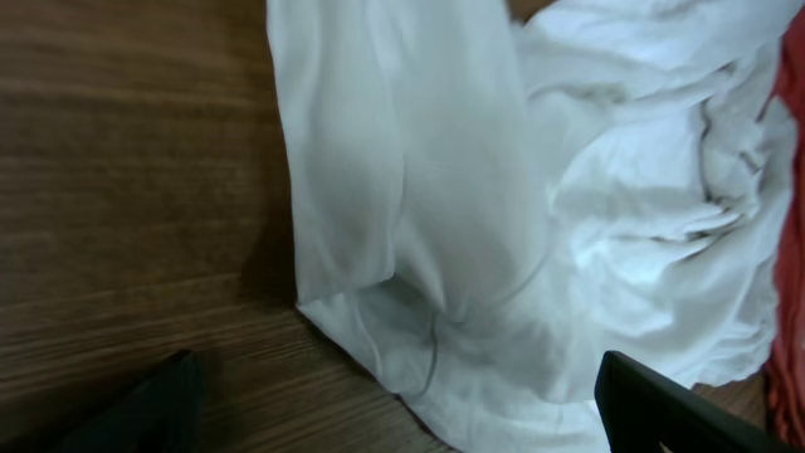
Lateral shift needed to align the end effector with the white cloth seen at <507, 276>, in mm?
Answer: right: 36 millimetres
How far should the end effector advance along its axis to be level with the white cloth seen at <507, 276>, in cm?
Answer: about 4 centimetres
